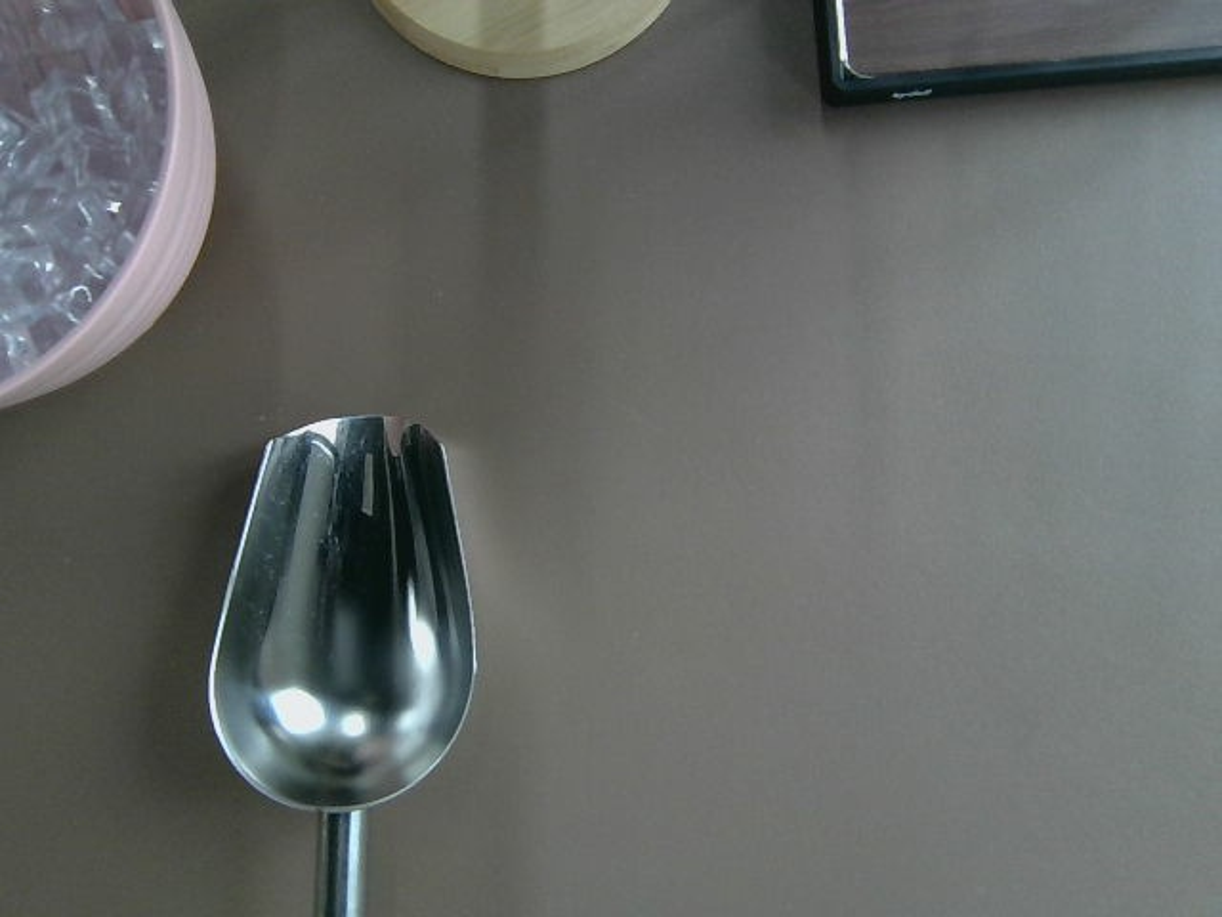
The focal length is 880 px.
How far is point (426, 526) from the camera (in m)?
0.34
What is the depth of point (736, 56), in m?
0.37
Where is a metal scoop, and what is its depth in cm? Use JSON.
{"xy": [340, 679], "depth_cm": 33.7}
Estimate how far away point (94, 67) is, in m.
0.32
